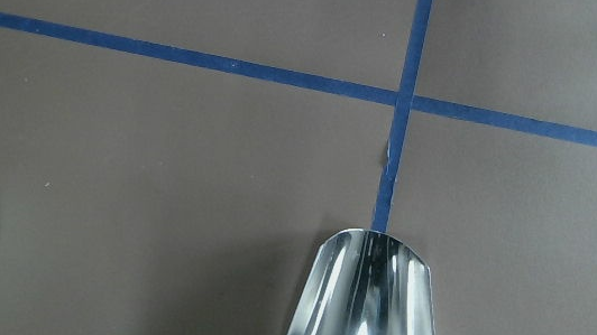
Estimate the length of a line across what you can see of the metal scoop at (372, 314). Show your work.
Real span: about 8.5 cm
Opposite edges: (294, 314), (431, 314)
Span in the image = 431 - 294 = 137 px
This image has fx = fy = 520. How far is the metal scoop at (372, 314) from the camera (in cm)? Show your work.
Distance from the camera = focal length * real span / span in the image = 520 * 8.5 / 137 = 32.3 cm
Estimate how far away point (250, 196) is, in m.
0.346
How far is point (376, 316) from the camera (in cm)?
31.8
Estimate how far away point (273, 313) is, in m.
0.340
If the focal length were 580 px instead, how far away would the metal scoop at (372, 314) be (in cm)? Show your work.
Distance from the camera = focal length * real span / span in the image = 580 * 8.5 / 137 = 36.0 cm
